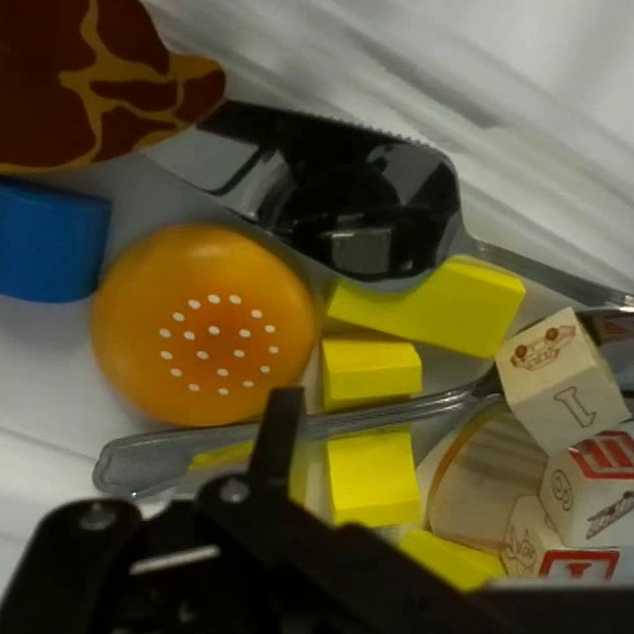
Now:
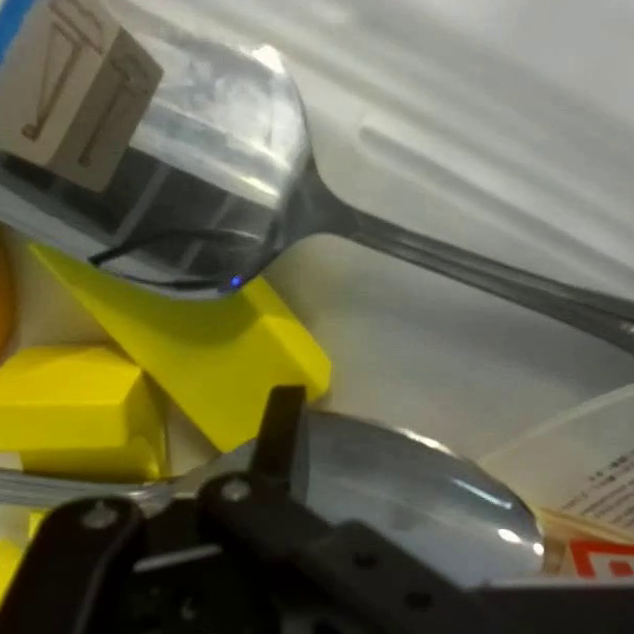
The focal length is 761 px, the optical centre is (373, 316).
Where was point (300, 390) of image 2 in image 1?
on the gripper
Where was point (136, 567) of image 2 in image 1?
on the gripper
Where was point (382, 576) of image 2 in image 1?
on the gripper
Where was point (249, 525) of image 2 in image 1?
on the gripper
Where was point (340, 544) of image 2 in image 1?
on the gripper
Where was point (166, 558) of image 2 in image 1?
on the gripper
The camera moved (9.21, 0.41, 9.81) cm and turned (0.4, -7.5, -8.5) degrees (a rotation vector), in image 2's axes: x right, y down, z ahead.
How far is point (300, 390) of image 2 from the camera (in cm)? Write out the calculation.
Match in image 1: it moves with the camera, so can't triangulate
Depth by eye ~ 15.1 cm
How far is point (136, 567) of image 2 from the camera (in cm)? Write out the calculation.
Match in image 1: it moves with the camera, so can't triangulate
Depth by eye ~ 10.5 cm
